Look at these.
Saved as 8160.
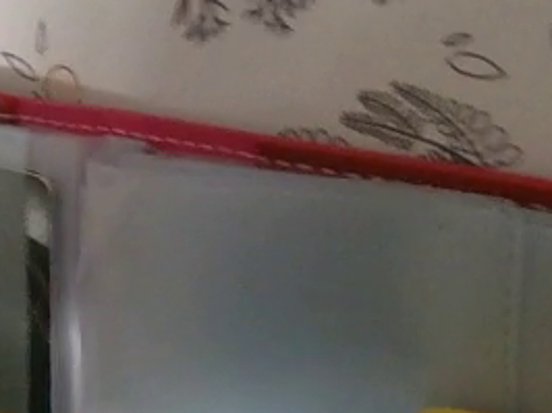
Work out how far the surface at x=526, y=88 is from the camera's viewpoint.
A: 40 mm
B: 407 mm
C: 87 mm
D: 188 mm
C: 87 mm

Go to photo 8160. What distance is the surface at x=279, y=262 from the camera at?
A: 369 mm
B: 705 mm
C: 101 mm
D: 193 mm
C: 101 mm

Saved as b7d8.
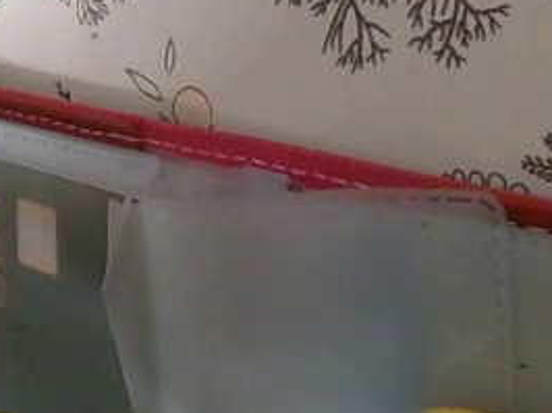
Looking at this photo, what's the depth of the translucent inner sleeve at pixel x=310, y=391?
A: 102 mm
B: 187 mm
A: 102 mm

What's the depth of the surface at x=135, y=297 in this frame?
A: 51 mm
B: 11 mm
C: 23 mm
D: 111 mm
D: 111 mm

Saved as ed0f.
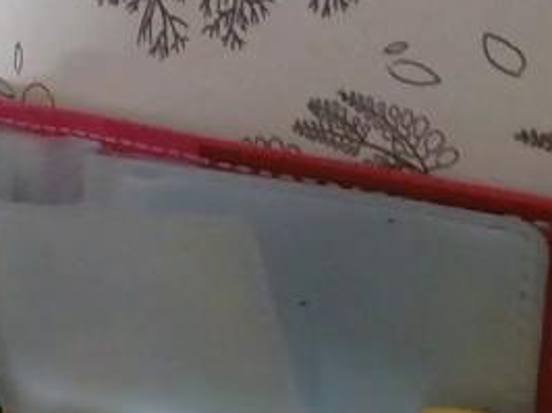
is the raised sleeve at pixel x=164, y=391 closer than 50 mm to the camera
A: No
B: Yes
A: No

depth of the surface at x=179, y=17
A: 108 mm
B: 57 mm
A: 108 mm

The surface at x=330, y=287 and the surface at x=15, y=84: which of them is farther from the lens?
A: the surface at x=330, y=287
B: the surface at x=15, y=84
B: the surface at x=15, y=84

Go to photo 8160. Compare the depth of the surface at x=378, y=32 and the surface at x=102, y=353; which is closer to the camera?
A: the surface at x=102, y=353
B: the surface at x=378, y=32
B: the surface at x=378, y=32

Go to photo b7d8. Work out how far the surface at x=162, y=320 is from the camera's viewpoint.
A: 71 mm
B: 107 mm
B: 107 mm

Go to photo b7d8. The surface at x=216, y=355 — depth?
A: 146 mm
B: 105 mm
B: 105 mm

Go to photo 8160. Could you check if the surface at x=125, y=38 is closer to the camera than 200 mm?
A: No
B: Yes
B: Yes

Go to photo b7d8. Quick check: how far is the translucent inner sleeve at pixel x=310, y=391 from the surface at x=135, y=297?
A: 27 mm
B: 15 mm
A: 27 mm

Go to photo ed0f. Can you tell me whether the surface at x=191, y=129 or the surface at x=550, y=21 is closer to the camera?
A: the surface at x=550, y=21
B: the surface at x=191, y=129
A: the surface at x=550, y=21

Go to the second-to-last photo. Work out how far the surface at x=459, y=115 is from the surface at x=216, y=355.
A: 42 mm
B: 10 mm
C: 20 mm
A: 42 mm

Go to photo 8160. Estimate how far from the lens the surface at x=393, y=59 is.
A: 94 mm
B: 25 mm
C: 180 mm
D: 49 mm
A: 94 mm

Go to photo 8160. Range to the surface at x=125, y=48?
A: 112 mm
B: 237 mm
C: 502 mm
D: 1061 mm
A: 112 mm

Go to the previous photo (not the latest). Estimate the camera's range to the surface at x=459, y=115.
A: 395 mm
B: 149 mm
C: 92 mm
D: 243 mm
C: 92 mm

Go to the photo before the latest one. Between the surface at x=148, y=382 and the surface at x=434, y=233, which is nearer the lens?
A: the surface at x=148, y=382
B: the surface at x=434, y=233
B: the surface at x=434, y=233

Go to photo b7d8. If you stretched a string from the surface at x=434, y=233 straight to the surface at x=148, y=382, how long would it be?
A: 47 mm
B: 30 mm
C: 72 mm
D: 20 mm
A: 47 mm

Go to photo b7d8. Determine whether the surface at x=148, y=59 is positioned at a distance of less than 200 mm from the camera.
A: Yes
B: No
A: Yes

